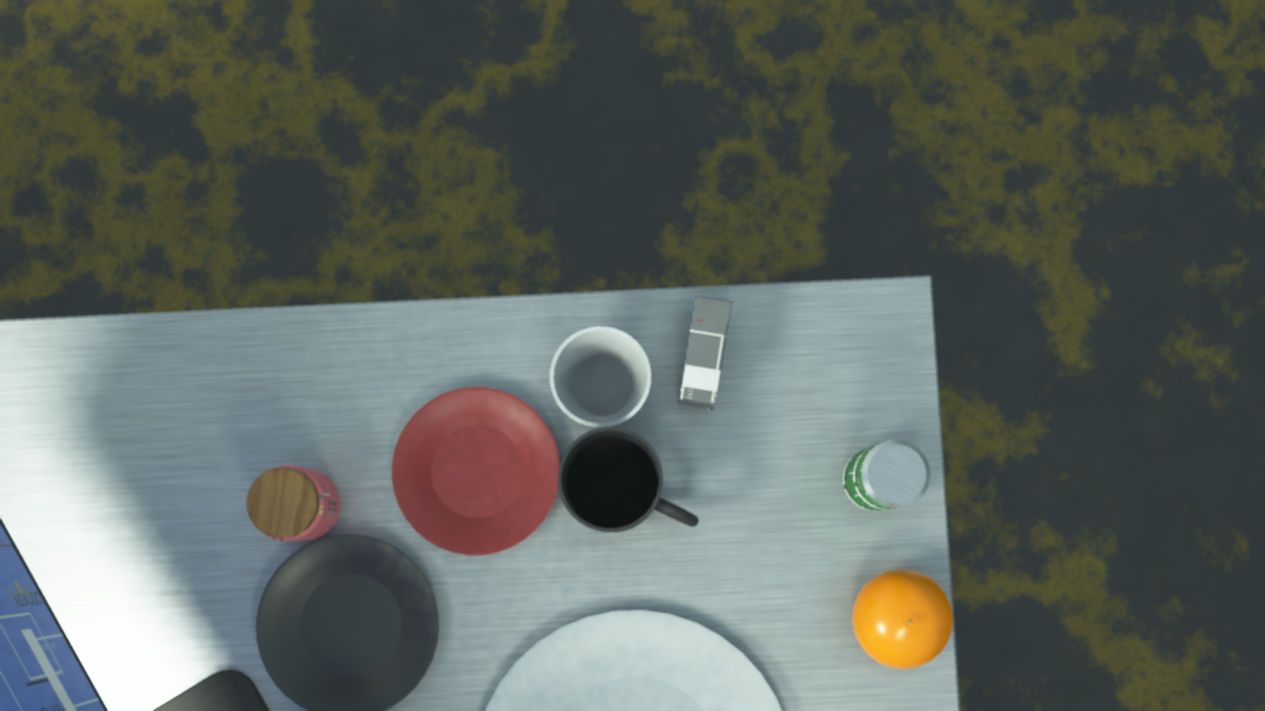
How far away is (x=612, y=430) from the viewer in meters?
1.38

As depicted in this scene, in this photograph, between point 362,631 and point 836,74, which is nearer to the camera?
point 362,631

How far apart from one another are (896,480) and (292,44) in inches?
44.03

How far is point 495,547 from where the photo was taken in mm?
1456

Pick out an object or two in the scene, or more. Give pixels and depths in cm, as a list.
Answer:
- cup (600, 376): 148.5 cm
- box (705, 353): 142.0 cm

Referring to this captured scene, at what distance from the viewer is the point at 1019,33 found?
2.14 m

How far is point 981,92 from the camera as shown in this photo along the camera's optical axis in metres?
2.14

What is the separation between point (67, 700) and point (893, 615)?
0.63 m

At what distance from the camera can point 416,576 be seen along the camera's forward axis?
145.4 centimetres

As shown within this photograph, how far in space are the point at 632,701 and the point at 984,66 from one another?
3.376 feet

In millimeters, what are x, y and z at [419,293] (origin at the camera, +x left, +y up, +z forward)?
(256, 74, 2115)

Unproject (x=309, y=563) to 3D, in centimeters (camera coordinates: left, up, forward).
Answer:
(26.8, -17.3, 146.0)

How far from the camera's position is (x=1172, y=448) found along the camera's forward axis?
2092 mm

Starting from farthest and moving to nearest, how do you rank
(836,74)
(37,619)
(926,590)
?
(836,74), (926,590), (37,619)

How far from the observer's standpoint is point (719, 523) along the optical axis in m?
1.48

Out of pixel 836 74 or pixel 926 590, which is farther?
pixel 836 74

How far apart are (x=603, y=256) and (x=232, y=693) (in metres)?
0.83

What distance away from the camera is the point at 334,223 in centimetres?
212.4
